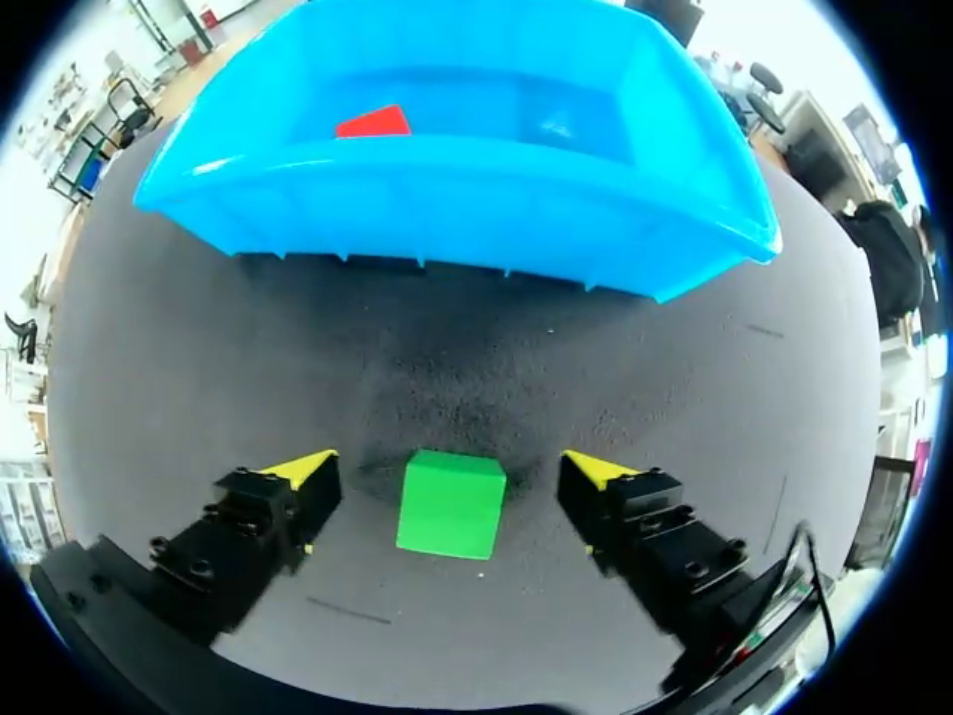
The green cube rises one inch from the table.
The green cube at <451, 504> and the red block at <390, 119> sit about six inches from each other.
